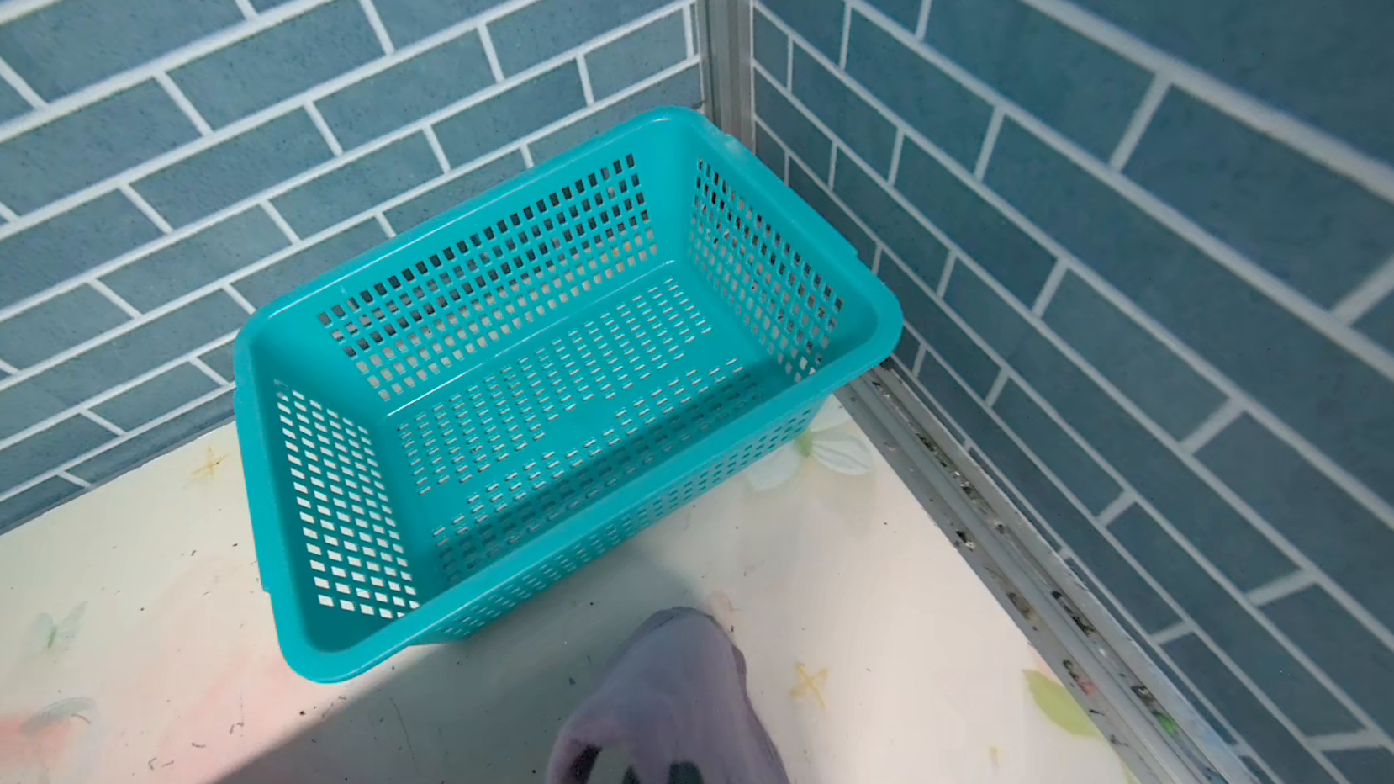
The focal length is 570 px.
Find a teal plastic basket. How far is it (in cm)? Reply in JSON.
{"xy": [517, 380], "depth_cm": 45.8}
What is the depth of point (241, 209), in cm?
40.4
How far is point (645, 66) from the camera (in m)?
0.460
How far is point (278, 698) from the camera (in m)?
0.369
